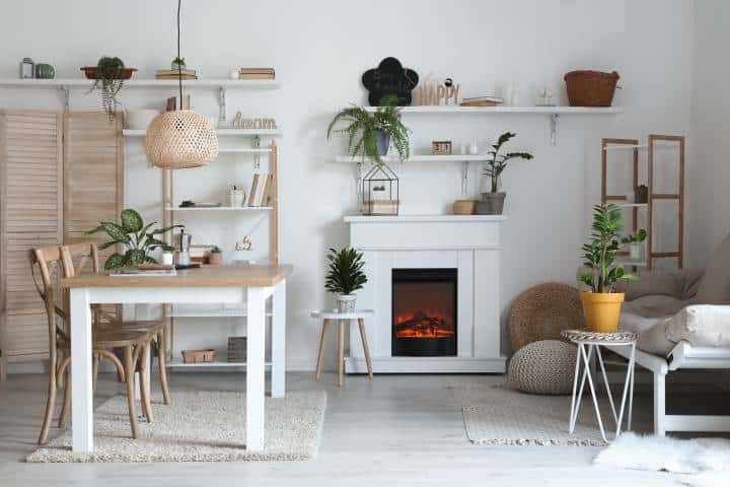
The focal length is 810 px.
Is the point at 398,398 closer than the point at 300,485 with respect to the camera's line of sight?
No

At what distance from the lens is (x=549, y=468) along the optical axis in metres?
3.47

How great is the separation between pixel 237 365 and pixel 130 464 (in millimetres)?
2079

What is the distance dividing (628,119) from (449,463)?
3.37 meters

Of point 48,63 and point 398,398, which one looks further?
point 48,63

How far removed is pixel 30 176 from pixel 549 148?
364 cm

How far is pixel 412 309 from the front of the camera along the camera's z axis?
5.71m

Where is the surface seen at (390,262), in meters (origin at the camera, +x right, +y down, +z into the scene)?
(0.18, 0.13, 5.64)

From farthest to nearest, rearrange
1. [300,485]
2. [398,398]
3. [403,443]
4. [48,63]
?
[48,63]
[398,398]
[403,443]
[300,485]

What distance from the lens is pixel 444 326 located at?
18.7 ft

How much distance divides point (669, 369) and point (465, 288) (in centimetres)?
202

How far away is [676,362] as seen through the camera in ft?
12.1

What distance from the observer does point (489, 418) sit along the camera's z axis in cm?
429

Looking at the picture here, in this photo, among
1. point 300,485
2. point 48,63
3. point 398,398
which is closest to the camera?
point 300,485

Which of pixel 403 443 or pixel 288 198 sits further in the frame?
pixel 288 198

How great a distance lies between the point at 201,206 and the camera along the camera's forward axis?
5.56 m

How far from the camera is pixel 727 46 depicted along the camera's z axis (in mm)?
5336

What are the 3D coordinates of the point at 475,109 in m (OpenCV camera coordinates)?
(0.77, -0.94, 5.65)

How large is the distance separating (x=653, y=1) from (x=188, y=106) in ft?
11.3

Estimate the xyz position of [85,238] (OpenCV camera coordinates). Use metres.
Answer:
(-1.95, -0.03, 5.62)

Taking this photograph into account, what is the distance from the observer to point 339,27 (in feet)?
19.0

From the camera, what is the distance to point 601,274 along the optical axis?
395cm

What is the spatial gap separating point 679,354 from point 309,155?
3.04 metres
